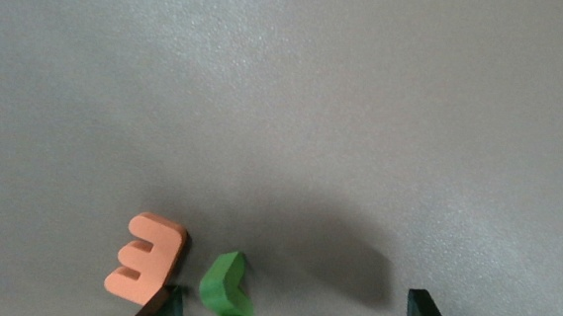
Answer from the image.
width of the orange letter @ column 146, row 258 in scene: 0.022 metres
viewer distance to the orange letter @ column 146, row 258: 0.146 metres
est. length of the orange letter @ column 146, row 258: 0.034 metres
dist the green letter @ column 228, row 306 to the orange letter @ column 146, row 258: 0.041 metres
